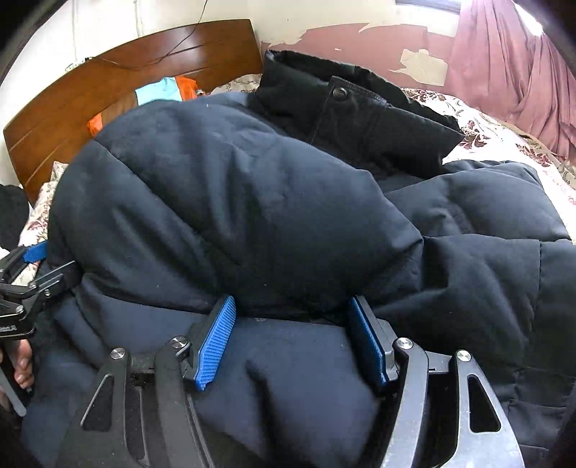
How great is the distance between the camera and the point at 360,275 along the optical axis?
0.098 metres

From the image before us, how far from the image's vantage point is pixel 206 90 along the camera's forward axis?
0.869 m

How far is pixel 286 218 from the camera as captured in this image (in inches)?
3.71

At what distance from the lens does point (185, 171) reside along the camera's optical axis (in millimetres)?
95

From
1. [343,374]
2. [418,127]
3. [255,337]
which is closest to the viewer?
[343,374]

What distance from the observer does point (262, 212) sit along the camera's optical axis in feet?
0.310

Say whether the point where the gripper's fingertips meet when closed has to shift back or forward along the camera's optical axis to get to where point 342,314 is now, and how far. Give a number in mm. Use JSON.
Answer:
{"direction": "back", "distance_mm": 23}

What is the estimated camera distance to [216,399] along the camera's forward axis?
0.194 feet

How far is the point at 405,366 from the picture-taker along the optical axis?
57 mm

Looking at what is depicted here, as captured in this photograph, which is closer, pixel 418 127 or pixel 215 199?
pixel 215 199

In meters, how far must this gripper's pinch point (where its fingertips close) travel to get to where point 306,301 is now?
0.029

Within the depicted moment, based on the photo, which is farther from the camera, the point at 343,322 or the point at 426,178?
the point at 426,178

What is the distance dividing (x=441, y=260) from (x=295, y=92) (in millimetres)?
199

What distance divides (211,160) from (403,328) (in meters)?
0.125

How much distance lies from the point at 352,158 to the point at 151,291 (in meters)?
0.193

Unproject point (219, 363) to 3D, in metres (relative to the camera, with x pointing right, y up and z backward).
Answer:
(-0.029, -0.050, -0.076)

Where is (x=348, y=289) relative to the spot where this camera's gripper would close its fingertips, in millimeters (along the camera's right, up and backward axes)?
(26, 14, 28)

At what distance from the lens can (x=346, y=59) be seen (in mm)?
773

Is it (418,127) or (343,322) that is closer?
(343,322)

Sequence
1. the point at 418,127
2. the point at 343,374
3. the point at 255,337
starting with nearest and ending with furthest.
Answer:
the point at 343,374
the point at 255,337
the point at 418,127

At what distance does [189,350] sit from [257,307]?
4.4cm

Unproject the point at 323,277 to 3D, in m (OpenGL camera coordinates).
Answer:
(0.015, -0.016, -0.098)

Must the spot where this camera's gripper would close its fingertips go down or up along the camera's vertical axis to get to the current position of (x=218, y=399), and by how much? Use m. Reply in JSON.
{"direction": "down", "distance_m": 0.019}

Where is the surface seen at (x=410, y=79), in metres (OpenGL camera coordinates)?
(0.520, 0.703, -0.647)

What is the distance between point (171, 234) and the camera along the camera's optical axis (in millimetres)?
93

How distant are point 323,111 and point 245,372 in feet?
0.705

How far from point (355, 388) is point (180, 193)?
111mm
